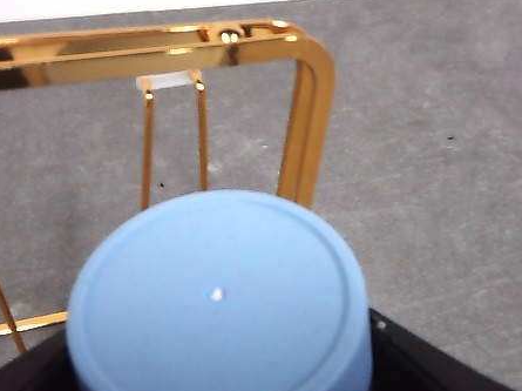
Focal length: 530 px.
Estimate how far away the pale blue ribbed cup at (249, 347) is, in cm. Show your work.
Physical size ≈ 5.1 cm
Endpoints: (71, 356), (369, 342)
Size in pixels = √((369 − 71)² + (356 − 342)²) = 298 px
Distance = focal length × physical size / size in pixels = 530 × 5.1 / 298 = 9.1 cm
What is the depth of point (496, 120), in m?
0.429
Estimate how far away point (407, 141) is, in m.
0.405
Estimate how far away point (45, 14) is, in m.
0.542
